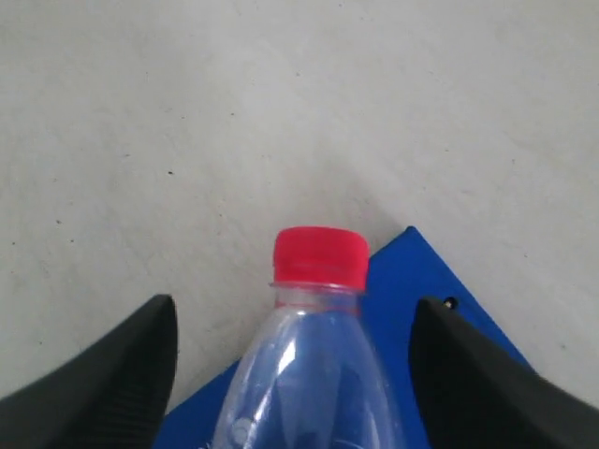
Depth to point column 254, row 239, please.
21.9 cm or so.
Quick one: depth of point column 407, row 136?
I'd say 22.4 cm.
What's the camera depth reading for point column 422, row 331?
Roughly 10.4 cm from the viewpoint.
